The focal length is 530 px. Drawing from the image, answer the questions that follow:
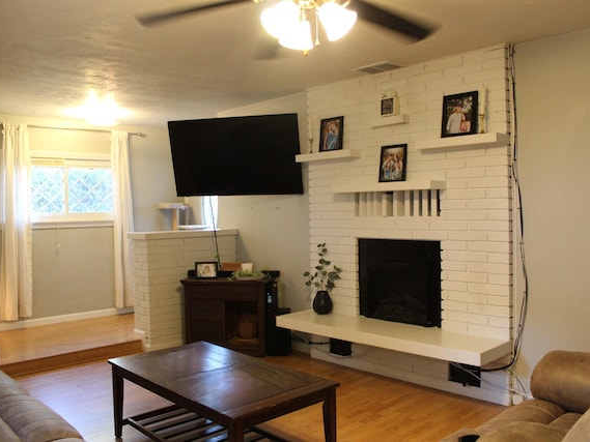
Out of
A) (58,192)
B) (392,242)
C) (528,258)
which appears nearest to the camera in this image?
(528,258)

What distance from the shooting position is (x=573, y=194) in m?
3.20

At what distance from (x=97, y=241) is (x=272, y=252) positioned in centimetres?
235

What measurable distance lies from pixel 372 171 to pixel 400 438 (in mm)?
2034

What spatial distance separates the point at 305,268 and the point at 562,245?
7.70ft

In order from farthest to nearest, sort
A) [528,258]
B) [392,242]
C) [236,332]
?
[236,332]
[392,242]
[528,258]

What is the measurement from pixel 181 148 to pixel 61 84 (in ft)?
3.79

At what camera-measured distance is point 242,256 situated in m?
5.71

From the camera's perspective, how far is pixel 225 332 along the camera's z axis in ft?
16.2

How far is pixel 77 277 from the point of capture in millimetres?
6191

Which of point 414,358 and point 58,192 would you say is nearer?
point 414,358

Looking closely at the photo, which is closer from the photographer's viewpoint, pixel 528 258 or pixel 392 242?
pixel 528 258

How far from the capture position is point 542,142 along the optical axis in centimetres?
332

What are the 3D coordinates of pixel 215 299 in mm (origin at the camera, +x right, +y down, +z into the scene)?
(-743, 735, 4940)

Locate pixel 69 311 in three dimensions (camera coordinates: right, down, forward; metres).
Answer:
(-2.58, 1.04, 6.13)

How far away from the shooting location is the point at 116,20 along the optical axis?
2.86 metres

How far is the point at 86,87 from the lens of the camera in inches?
176

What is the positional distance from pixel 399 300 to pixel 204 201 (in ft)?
11.5

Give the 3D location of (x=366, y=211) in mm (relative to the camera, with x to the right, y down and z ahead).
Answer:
(584, -76, 4291)

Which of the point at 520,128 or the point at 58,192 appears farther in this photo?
the point at 58,192

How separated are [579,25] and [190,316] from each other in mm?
3873

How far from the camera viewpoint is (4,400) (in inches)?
99.4

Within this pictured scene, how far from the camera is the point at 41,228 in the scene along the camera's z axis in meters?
5.98
